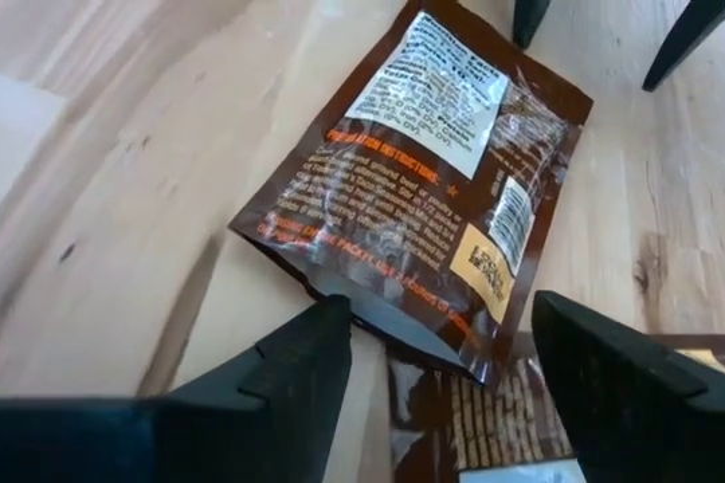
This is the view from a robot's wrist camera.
required end effector move to reach the packet located at x=419, y=175 (metres; positive means right and up and forward) ... -0.007, +0.033, +0.011
